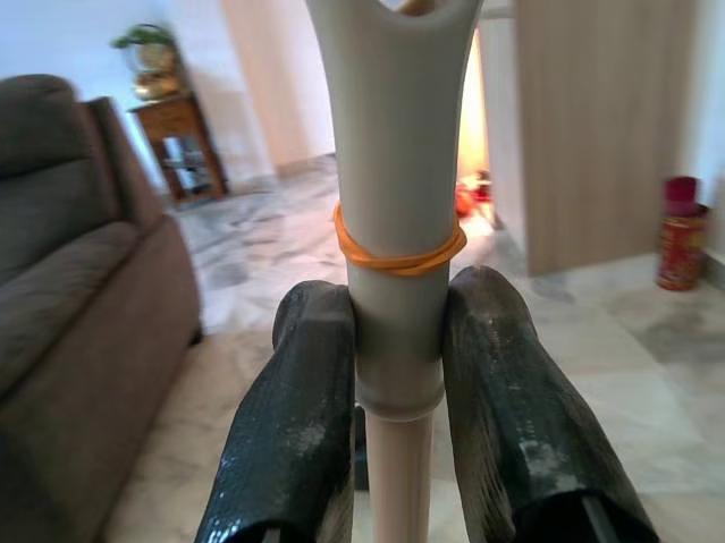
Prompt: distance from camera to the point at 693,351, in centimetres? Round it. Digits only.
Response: 107

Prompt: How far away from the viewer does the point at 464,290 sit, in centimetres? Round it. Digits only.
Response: 9

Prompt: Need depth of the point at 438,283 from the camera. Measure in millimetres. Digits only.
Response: 84

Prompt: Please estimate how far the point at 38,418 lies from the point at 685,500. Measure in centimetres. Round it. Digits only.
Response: 117

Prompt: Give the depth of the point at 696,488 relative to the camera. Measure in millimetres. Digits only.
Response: 839

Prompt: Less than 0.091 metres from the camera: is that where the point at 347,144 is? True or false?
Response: True.

